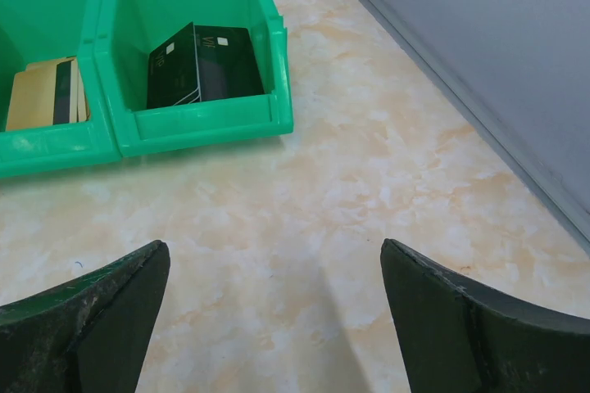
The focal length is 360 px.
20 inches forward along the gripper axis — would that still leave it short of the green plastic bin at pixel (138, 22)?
No.

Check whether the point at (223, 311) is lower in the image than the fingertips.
Yes.

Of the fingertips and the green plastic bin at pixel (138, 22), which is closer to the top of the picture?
The green plastic bin at pixel (138, 22) is closer to the top edge than the fingertips.

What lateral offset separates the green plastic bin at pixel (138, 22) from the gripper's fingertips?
About 12.2 centimetres to the left, I think.

